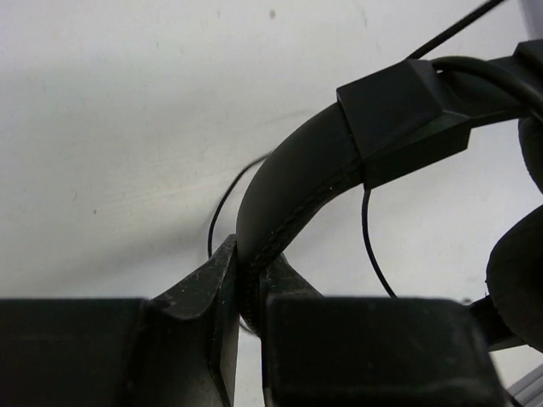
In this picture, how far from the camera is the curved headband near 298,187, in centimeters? 9.4 cm
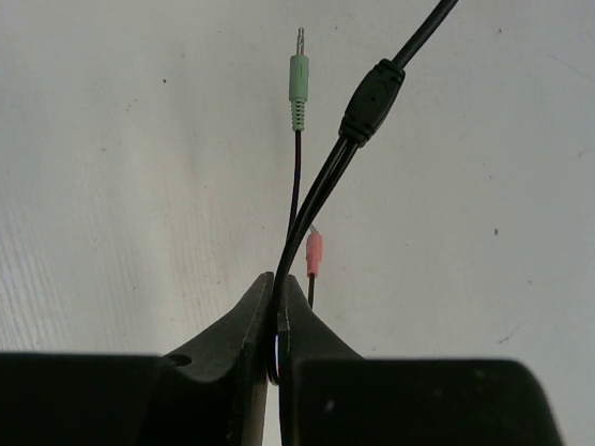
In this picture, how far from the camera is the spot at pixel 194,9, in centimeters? 31.1 cm
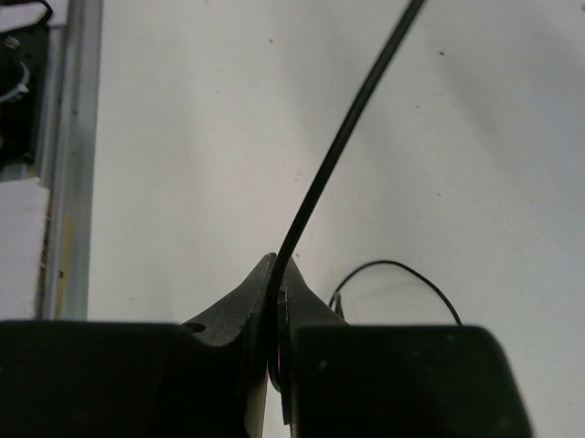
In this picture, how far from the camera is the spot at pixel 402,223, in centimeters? 33.8 cm
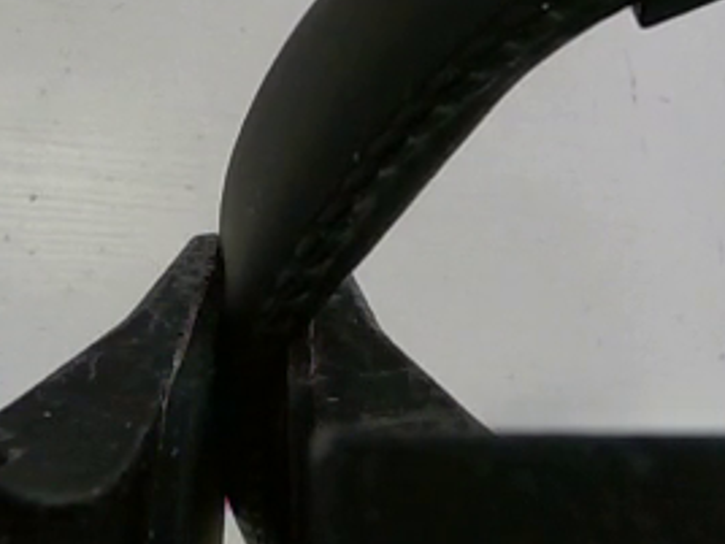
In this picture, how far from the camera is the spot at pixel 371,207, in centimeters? 9.7 cm
